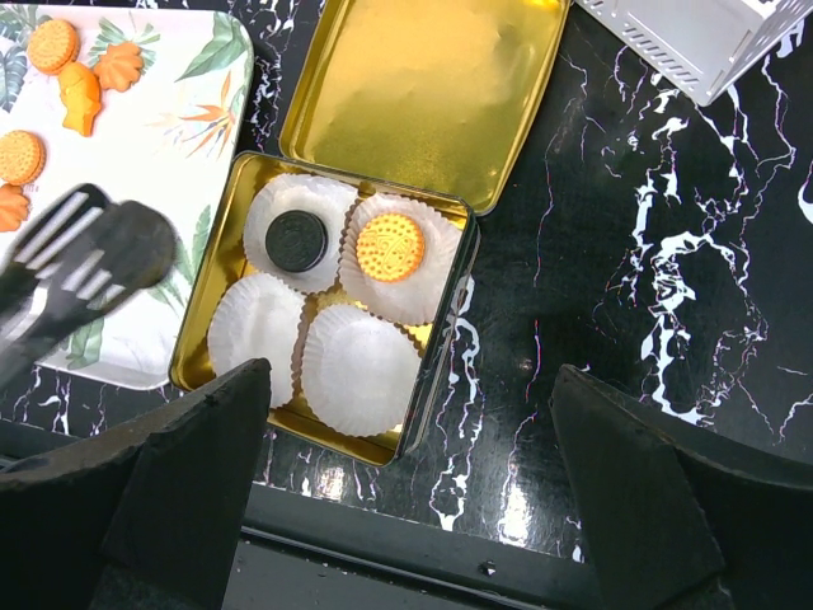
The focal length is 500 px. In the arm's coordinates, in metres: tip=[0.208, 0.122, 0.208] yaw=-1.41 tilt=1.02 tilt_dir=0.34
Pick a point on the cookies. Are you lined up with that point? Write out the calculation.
Cookies: pixel (389, 247)
Where the gripper would land, going straight down: (487, 373)
Error right in the image ~ -0.061 m
Error up in the image ~ 0.086 m
Image right, in the arm's axes = (cos(yaw), sin(yaw)) = (cos(-1.41), sin(-1.41)) = (0.160, -0.987)
Image up, in the arm's axes = (-sin(yaw), cos(yaw)) = (0.987, 0.160)
Move = error right * image right + error up * image up = -0.061 * (0.160, -0.987) + 0.086 * (0.987, 0.160) = (0.075, 0.074) m
Target = tip + move = (0.208, 0.122) + (0.075, 0.074) = (0.283, 0.196) m
Distance to move = sqrt(0.075**2 + 0.074**2) = 0.105 m
Lined up (within 0.02 m)? 0.105 >= 0.02, so no
